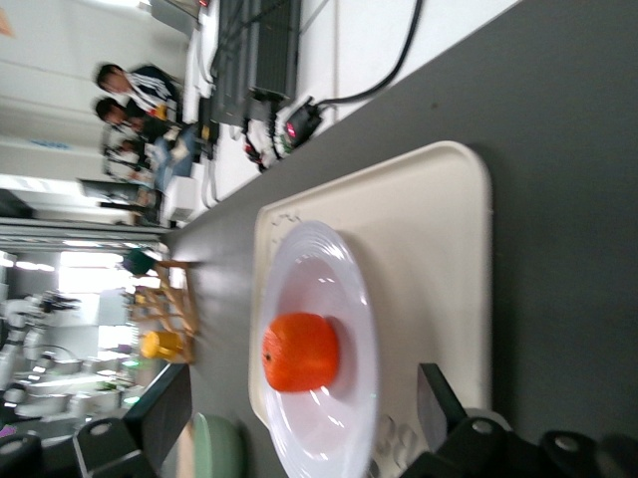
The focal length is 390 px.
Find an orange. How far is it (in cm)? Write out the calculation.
Position in the image: (300, 351)
Endpoints: (301, 312), (301, 391)
Apparent size = 391 − 312 = 79 px
True size ≈ 6.6 cm
Depth = focal length × true size / apparent size = 390 × 6.6 / 79 = 32.6 cm
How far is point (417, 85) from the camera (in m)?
0.270
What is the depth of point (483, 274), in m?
0.208
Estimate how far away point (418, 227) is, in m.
0.257
